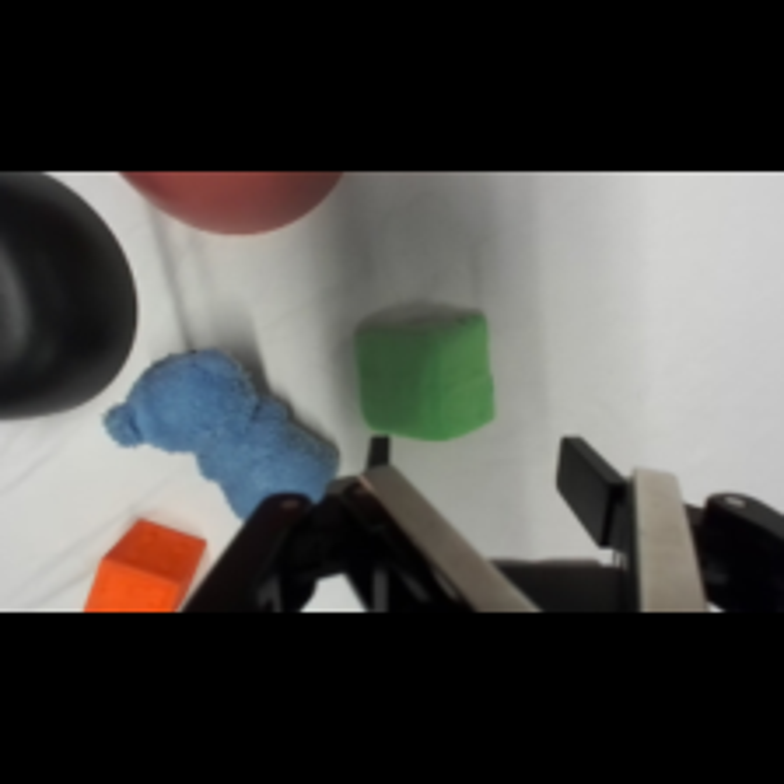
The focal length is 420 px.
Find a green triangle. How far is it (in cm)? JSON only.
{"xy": [425, 369], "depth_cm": 27.7}
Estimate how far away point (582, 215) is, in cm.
30.4
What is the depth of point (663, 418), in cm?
34.9
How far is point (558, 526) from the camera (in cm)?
36.5
